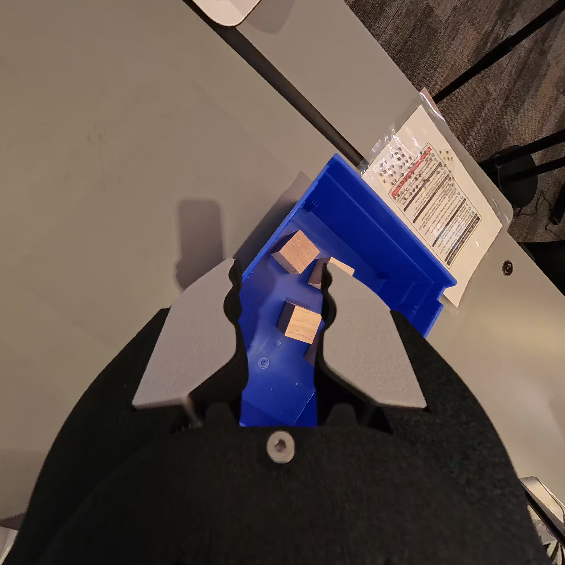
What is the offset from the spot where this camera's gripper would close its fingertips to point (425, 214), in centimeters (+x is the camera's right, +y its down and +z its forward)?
(24.1, -10.5, 25.7)

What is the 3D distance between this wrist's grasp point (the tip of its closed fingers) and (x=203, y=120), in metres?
0.254

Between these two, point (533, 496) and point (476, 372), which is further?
point (476, 372)

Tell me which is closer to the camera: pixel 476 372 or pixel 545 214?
pixel 476 372

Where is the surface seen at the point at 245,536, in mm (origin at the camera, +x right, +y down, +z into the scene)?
(-6, 41, 38)

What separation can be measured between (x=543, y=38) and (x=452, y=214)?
7.914ft

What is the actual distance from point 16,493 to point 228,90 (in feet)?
1.648

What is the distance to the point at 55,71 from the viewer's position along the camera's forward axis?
9.51 inches

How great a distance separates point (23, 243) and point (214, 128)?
0.781 ft

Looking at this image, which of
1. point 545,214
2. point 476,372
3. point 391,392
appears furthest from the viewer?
point 545,214

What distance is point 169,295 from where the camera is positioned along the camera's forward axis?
0.283 meters

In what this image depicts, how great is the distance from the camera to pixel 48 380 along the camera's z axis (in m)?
0.249

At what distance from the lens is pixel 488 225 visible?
17.61 inches

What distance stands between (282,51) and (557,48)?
267.8 cm

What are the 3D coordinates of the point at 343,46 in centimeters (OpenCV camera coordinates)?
(8.8, -34.0, 34.2)

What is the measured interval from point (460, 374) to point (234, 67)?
2.049ft

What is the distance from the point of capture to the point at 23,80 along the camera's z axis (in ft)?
0.768

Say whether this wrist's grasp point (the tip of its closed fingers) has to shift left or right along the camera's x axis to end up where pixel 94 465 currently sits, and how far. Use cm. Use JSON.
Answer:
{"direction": "left", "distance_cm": 3.8}

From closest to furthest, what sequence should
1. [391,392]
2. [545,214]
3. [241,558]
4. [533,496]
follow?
[241,558]
[391,392]
[533,496]
[545,214]

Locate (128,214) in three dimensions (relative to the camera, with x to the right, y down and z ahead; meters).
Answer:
(-0.173, -0.077, 0.267)

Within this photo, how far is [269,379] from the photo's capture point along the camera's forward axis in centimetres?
32.2

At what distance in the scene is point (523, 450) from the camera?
544mm

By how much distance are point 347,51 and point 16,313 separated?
1.728 ft

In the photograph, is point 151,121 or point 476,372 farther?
point 476,372

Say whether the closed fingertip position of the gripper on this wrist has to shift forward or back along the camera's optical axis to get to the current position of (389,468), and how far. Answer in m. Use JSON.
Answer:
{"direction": "back", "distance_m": 0.097}

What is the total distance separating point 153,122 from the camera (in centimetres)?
27.1

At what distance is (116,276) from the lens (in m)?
0.265
